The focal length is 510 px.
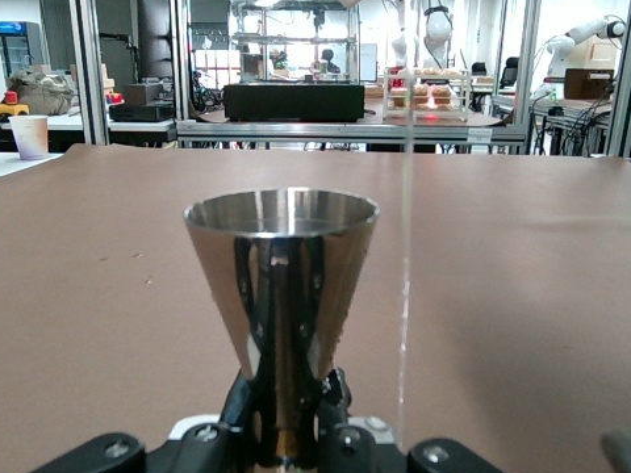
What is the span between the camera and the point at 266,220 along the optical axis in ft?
0.462

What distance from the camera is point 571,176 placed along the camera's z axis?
2.987 feet

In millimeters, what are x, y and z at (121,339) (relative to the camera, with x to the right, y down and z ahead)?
(-135, 72, 357)

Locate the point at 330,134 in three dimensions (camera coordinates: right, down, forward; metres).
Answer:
(0.050, -0.339, 1.688)

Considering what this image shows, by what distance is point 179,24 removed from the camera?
5.420 feet

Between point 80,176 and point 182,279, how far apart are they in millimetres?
507

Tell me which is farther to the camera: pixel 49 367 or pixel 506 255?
pixel 506 255

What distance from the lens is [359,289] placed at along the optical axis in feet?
1.445

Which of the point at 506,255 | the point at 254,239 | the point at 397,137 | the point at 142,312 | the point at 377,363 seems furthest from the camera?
the point at 397,137

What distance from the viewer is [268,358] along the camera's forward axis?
115 mm

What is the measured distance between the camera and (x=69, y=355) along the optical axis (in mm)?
338

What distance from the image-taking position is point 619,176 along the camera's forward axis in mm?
909

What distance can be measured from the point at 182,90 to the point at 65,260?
1.347m

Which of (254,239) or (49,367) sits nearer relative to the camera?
(254,239)

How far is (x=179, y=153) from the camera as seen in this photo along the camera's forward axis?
110.6 cm

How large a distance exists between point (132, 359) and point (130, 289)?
0.378 ft

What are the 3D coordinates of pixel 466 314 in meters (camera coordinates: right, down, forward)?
(0.118, 0.061, 0.398)

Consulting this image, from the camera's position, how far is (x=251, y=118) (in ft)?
5.733

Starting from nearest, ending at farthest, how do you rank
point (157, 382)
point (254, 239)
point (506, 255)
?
point (254, 239) < point (157, 382) < point (506, 255)

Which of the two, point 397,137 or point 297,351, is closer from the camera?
point 297,351

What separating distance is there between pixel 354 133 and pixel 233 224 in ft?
5.244

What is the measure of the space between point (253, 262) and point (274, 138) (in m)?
1.633

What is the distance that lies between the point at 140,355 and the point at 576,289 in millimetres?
362
